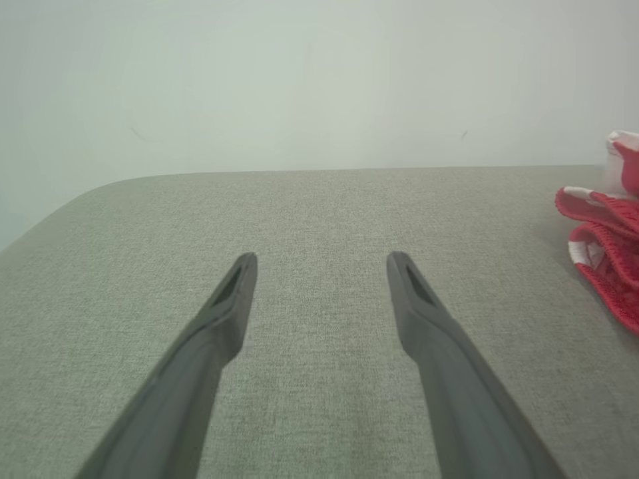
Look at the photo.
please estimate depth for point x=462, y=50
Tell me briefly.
That's 528 mm.
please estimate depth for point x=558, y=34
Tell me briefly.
That's 512 mm.
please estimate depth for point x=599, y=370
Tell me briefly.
That's 178 mm.
